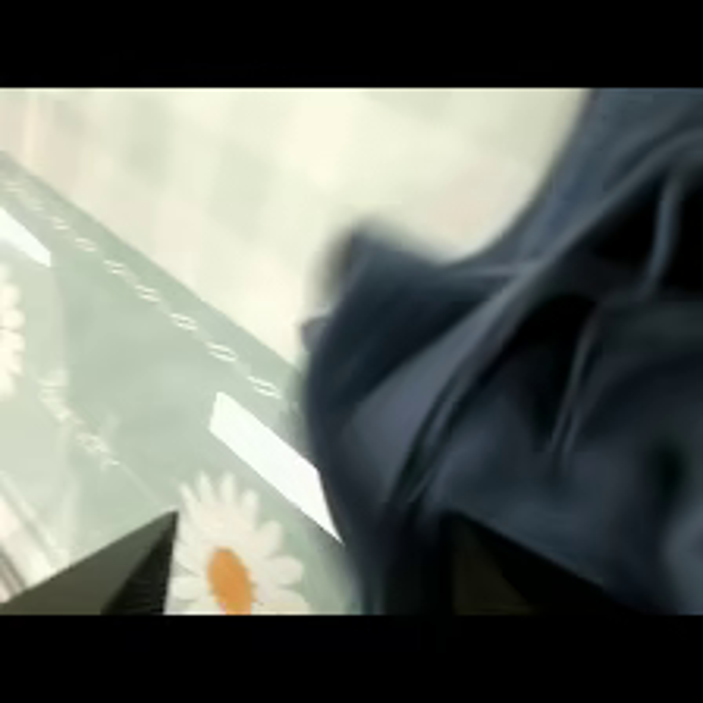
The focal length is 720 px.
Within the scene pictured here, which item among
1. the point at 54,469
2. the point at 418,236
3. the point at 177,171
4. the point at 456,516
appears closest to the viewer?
the point at 456,516

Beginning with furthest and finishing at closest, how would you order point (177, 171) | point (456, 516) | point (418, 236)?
1. point (177, 171)
2. point (418, 236)
3. point (456, 516)

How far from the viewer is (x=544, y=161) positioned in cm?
24.6

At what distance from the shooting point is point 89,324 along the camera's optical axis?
48.5 centimetres

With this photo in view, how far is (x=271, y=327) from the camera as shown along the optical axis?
0.35 meters

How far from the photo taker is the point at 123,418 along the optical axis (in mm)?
467

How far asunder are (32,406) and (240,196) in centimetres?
29.4

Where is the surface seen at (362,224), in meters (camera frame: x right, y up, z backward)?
(0.024, 0.071, -0.306)

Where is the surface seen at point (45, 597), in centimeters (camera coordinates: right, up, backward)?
(-4.9, -3.9, -13.7)

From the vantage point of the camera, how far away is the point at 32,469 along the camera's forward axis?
22.69 inches

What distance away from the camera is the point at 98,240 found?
462mm

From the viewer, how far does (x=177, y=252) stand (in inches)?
15.87

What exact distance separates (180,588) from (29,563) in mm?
225

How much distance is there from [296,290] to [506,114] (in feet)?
0.41

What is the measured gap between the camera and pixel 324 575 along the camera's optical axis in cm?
34.8

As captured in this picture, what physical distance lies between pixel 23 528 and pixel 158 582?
0.48 m

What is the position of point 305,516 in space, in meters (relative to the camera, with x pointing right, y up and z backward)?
(0.000, -0.062, -0.353)

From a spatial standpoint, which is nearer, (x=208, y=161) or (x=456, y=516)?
(x=456, y=516)

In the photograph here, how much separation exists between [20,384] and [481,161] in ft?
1.42

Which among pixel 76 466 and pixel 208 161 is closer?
pixel 208 161

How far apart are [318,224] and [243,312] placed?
69mm

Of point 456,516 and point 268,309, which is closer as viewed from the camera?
point 456,516

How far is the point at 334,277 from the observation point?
1.053ft
